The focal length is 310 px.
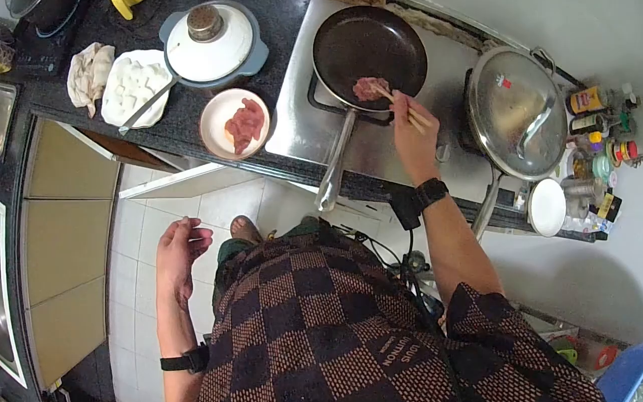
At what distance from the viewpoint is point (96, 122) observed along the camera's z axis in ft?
2.125

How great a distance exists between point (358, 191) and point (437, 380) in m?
0.542

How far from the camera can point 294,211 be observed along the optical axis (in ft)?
4.769

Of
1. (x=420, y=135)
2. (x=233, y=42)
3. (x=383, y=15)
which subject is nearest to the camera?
(x=420, y=135)

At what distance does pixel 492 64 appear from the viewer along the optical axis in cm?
58.0

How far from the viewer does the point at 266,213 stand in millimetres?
1424

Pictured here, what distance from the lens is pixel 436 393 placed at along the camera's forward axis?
19.6cm

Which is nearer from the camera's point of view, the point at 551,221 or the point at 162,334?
the point at 162,334

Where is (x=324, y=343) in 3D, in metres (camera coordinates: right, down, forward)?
(0.000, 0.142, 0.283)

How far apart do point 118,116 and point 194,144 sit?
0.237 m

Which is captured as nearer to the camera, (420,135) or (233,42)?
(420,135)

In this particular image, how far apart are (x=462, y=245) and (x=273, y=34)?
25.19 inches

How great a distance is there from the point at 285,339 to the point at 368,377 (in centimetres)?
9.9

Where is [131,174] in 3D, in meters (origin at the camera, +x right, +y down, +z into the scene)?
(-0.908, -0.100, 1.267)

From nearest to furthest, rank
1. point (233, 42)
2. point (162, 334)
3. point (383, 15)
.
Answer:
point (162, 334)
point (233, 42)
point (383, 15)

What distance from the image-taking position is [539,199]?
83.7 centimetres

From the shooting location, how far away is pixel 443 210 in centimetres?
46.5

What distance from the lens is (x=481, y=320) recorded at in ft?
0.977

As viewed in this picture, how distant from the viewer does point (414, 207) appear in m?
0.475

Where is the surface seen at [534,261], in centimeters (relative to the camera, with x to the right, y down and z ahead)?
(96.8, 30.5, 116.3)

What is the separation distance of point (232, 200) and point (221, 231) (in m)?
0.164

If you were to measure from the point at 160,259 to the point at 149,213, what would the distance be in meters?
1.093
